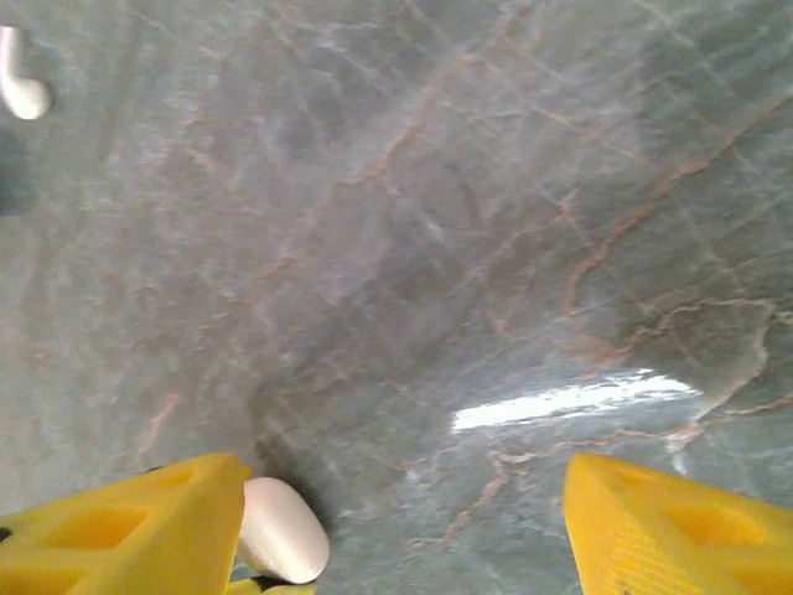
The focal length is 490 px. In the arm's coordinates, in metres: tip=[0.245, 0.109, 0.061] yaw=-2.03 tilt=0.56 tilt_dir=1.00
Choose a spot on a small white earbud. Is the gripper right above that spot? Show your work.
Small white earbud: at (26, 96)
Where the gripper would land: (496, 367)
Error right in the image: about -0.191 m
Error up in the image: about 0.067 m
Image right, in the arm's axes = (cos(yaw), sin(yaw)) = (cos(-2.03), sin(-2.03)) = (-0.443, -0.896)
Image up, in the arm's axes = (-sin(yaw), cos(yaw)) = (0.896, -0.443)
Move = error right * image right + error up * image up = -0.191 * (-0.443, -0.896) + 0.067 * (0.896, -0.443) = (0.145, 0.141) m
Goal = tip + move = (0.245, 0.109) + (0.145, 0.141) = (0.390, 0.250) m
Distance to move = sqrt(0.145^2 + 0.141^2) = 0.202 m
Lined up (within 0.02 m)? 0.202 >= 0.02, so no
